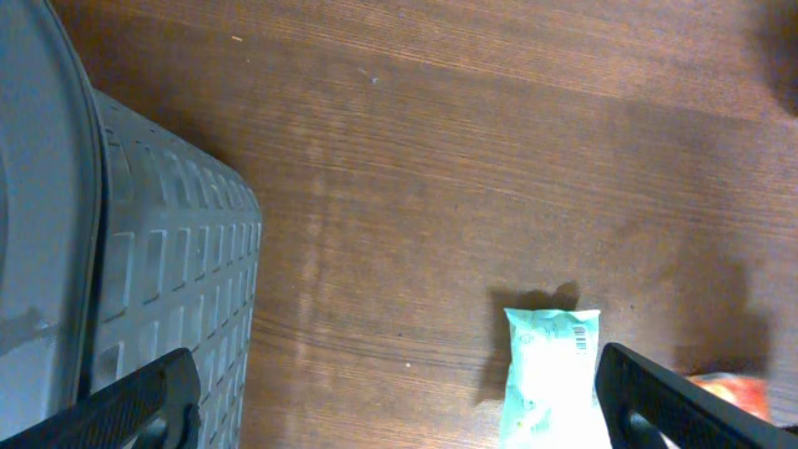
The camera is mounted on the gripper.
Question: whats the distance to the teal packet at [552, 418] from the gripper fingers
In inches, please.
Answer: Roughly 12.0 inches.

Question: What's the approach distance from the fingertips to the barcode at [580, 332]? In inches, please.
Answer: Around 7.6 inches forward.

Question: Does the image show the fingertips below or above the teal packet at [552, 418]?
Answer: The fingertips appear above the teal packet at [552, 418] in the image.

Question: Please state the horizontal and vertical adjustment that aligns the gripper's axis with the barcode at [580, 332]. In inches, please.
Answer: Go 5.9 inches to the right and 6.2 inches down.

